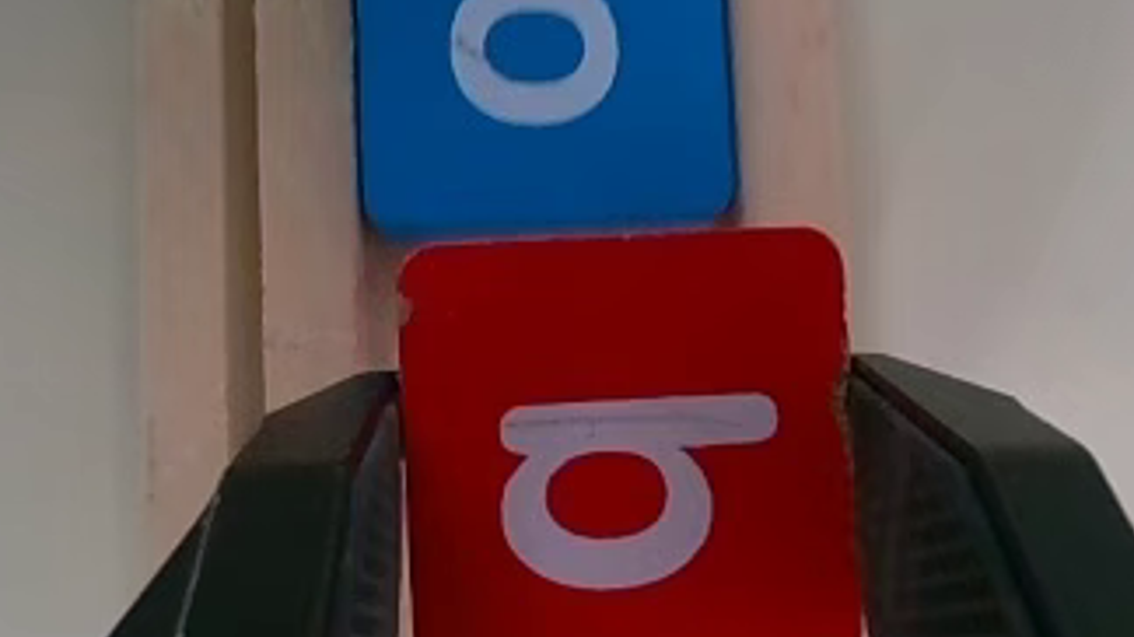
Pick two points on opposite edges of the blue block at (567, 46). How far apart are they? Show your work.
True size: about 3.1 cm
Edges: (359, 56), (726, 40)
Apparent size = sqrt((726 - 359)^2 + (56 - 40)^2) = 367 px
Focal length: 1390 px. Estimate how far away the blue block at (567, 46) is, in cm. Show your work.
Distance = focal length * true size / apparent size = 1390 * 3.1 / 367 = 11.7 cm
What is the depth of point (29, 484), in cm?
13.6
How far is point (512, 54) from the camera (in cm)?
11.7
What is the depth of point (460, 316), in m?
0.099
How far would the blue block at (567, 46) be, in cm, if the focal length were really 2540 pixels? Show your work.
Distance = focal length * true size / apparent size = 2540 * 3.1 / 367 = 21.5 cm
